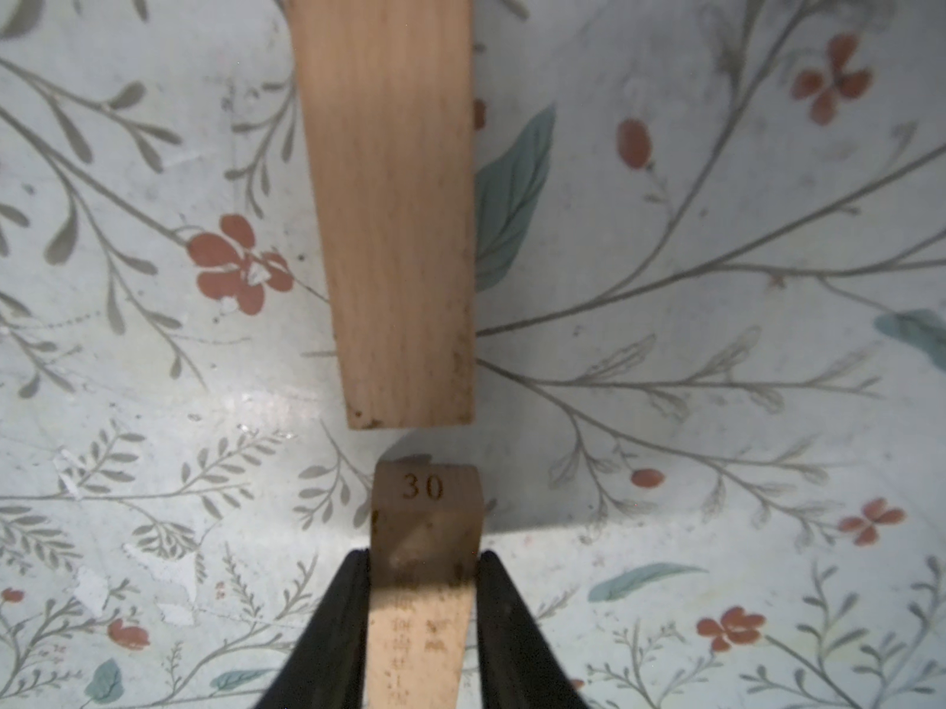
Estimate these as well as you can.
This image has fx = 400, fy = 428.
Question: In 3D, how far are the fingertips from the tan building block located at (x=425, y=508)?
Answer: My estimate: 0.023 m.

